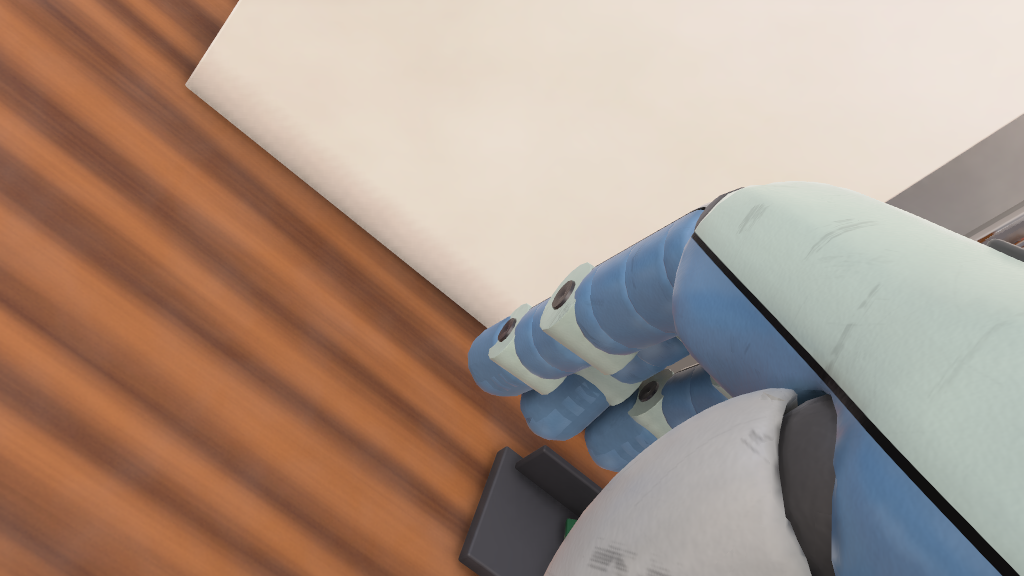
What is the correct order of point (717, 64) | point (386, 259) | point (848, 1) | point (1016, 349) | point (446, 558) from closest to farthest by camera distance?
point (1016, 349), point (848, 1), point (717, 64), point (446, 558), point (386, 259)

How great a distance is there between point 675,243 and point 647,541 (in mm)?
55

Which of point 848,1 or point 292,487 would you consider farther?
point 292,487

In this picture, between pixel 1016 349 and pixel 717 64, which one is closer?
pixel 1016 349

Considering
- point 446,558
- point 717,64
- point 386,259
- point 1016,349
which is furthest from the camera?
point 386,259

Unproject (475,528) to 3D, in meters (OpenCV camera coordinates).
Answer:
(-0.023, 0.149, 0.596)

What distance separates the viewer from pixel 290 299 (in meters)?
0.608

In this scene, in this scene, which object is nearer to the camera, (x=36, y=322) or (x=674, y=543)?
(x=674, y=543)

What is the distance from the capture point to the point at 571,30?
546 mm

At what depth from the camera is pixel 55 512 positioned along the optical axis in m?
0.456

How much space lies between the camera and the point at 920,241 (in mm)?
87

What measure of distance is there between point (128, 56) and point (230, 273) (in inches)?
6.50

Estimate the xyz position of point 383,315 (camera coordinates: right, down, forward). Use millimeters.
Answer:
(-87, 19, 651)

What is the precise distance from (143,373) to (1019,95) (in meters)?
0.487

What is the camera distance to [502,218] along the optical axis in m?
0.643

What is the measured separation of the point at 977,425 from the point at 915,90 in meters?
0.504

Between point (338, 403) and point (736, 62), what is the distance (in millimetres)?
308

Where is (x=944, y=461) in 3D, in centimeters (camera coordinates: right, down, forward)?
(2.8, 1.1, 6.2)

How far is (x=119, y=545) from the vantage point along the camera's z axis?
0.466 m

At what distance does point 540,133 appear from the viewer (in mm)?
594

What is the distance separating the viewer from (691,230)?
0.409 ft

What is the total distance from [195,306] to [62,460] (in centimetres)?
12.3

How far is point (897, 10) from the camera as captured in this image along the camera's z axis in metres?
0.492
